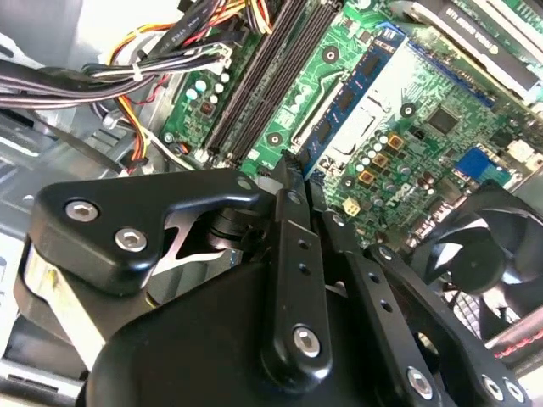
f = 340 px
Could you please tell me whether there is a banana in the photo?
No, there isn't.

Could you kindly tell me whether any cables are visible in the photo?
Yes, there are several cables at the upper left.

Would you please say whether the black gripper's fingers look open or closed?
The gripper's fingers look closed or nearly closed.

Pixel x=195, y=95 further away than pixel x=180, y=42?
Yes.

